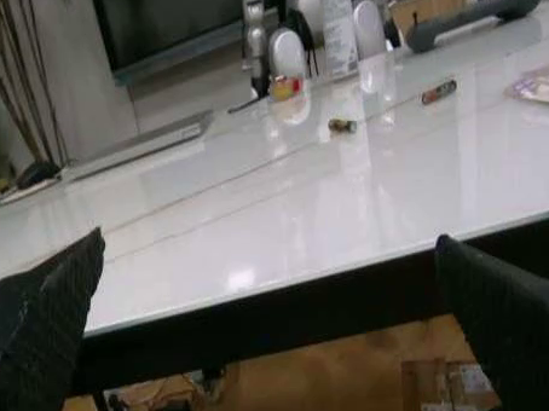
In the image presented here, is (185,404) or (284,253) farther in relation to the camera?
(185,404)

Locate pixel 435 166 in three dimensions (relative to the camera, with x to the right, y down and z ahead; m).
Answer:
(0.121, -0.022, 0.316)

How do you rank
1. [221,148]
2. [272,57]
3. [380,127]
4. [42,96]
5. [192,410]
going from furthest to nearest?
[42,96]
[192,410]
[272,57]
[221,148]
[380,127]

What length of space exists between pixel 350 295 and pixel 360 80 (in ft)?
1.736

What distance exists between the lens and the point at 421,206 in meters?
0.270

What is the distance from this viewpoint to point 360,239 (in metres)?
0.255

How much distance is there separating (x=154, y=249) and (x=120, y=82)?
7.683 ft

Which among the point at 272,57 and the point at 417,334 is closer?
the point at 272,57

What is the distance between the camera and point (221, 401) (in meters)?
1.427

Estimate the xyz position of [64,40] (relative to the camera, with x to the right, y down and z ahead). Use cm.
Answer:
(-139.1, -82.3, 249.1)

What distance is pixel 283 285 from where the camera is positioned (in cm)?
23.8

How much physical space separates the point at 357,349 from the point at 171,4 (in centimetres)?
180.2

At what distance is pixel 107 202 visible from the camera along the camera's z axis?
531 millimetres

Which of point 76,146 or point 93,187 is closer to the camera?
point 93,187

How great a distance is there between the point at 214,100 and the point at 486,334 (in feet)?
8.269

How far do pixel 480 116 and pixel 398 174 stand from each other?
0.111 meters

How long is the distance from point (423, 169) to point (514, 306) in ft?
0.763

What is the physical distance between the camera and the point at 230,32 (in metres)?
2.337

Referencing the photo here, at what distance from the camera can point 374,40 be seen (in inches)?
42.92

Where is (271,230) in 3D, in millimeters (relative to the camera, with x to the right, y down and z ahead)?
(-4, 14, 304)

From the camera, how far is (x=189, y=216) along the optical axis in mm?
381

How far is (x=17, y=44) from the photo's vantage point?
2319mm

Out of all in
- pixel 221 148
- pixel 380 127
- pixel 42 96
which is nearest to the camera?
pixel 380 127
